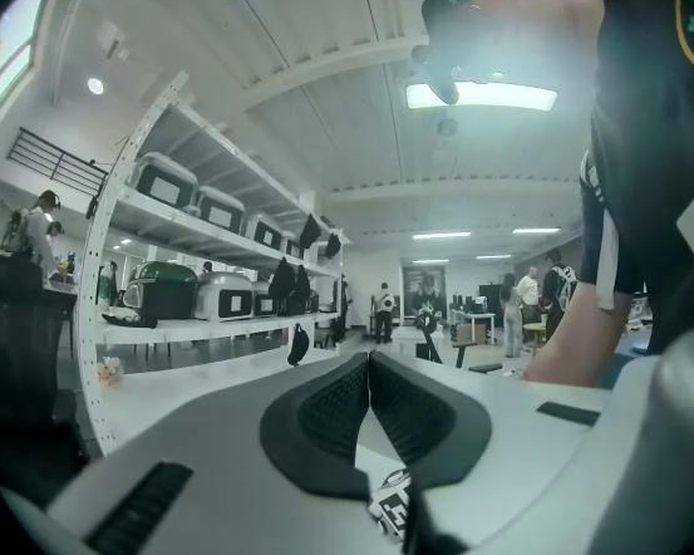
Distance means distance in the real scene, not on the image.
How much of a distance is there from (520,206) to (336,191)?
3447mm

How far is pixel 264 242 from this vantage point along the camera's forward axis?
115.3 centimetres

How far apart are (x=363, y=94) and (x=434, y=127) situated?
0.813m

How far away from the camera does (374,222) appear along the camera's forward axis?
405.2cm

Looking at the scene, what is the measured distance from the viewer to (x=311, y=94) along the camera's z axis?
4.107 feet

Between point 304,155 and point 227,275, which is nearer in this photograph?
point 227,275

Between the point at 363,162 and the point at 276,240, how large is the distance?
66.02 inches

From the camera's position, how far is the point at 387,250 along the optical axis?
5.153 meters

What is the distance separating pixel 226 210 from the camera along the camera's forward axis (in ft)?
2.843

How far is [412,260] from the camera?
16.492 feet

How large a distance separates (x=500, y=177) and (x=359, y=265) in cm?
399.2

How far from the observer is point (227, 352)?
2948 mm

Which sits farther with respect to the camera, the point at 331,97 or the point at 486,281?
the point at 486,281

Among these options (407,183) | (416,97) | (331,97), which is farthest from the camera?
(407,183)

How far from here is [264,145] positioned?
160.5cm

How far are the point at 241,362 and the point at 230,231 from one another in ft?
3.615

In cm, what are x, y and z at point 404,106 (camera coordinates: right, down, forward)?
(50.3, -157.2, 129.9)

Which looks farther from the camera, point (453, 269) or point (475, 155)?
point (453, 269)

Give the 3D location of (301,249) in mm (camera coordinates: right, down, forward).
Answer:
(-382, -235, 1573)

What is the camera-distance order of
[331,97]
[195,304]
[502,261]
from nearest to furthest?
1. [195,304]
2. [331,97]
3. [502,261]

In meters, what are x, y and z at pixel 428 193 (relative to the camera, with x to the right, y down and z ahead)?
(1.200, -1.235, 2.492)

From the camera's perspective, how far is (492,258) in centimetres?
452.1

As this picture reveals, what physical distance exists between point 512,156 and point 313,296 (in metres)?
2.940
